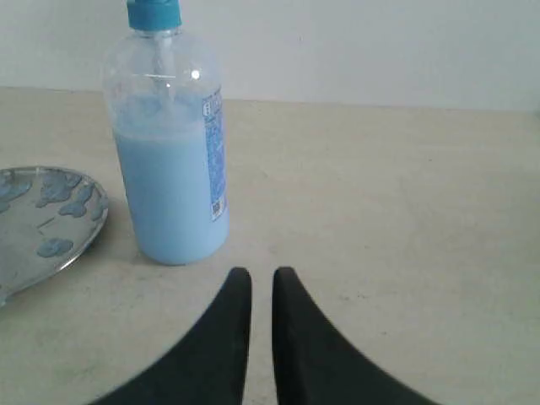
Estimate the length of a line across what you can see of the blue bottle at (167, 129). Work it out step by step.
Real size ≈ 8.3 cm
Opposite edges: (114, 138), (224, 121)
Size in pixels = √((224 - 114)² + (138 - 121)²) = 111 px
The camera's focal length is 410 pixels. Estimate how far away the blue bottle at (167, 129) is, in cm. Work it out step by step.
Depth = focal length × real size / size in pixels = 410 × 8.3 / 111 = 30.7 cm
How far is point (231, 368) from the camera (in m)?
0.070
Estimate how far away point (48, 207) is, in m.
0.427
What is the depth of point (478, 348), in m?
0.301
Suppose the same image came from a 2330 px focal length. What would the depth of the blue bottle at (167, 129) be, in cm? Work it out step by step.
Depth = focal length × real size / size in pixels = 2330 × 8.3 / 111 = 174.2 cm
